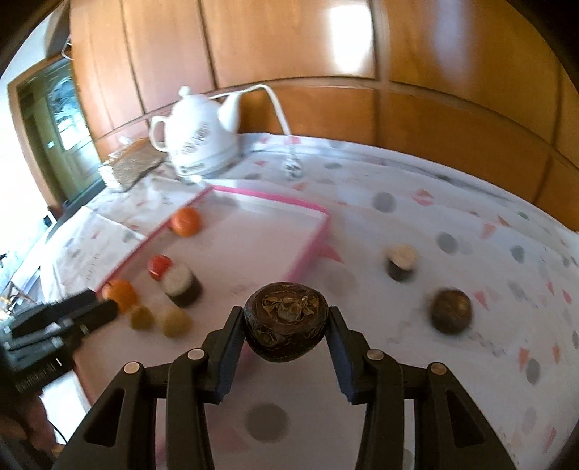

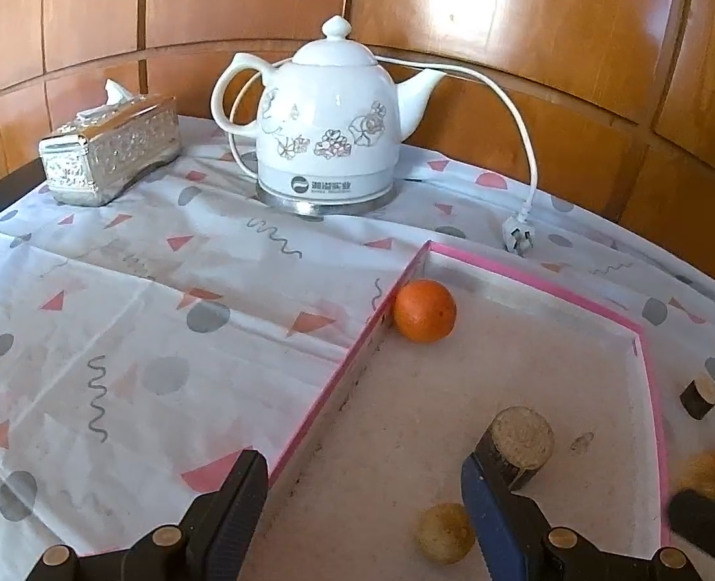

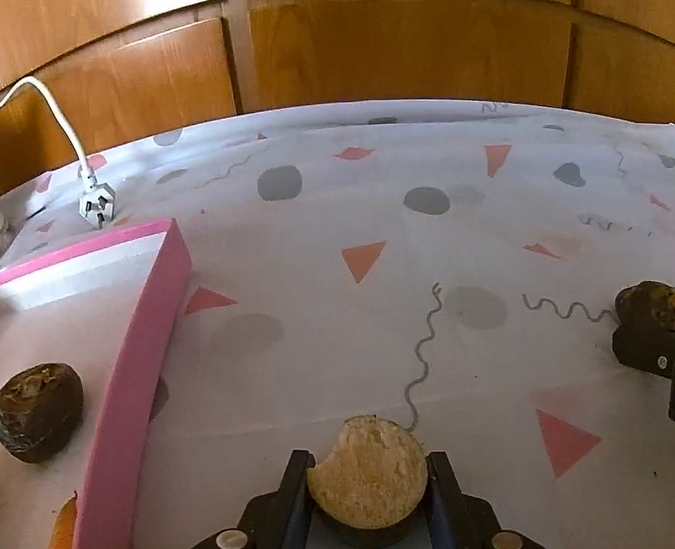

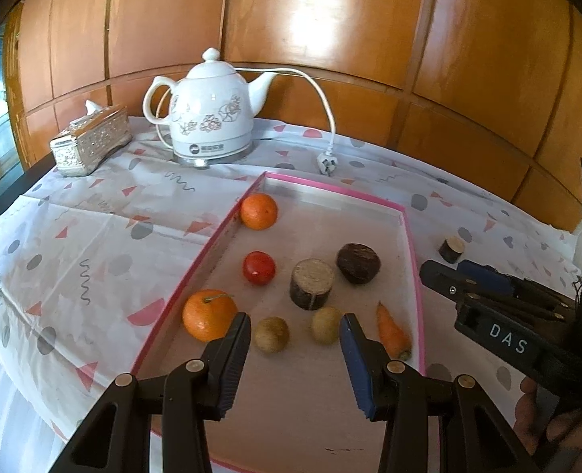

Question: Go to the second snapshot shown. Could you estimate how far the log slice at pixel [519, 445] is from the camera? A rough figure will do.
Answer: 16 cm.

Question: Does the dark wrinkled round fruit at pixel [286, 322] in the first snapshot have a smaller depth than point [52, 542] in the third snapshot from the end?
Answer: Yes.

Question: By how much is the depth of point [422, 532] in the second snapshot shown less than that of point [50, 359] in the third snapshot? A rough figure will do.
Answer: 3 cm.

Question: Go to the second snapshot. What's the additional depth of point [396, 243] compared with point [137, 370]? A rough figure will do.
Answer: 12 cm.

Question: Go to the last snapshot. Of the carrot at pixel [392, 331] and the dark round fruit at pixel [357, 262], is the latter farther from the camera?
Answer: Yes.

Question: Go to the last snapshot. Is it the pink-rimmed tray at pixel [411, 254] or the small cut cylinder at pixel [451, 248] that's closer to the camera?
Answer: The pink-rimmed tray.

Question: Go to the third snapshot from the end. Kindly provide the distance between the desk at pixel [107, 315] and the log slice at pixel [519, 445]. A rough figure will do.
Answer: 28 cm.

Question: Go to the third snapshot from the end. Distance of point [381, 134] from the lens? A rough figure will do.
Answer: 35 cm.

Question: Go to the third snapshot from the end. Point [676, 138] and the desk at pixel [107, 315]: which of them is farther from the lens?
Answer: Point [676, 138].

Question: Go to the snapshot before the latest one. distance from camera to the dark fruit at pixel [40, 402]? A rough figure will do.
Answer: 12 cm.

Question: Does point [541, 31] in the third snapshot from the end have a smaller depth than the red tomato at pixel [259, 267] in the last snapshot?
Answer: No.

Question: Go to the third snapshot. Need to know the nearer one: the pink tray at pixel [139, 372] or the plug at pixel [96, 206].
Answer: The pink tray.

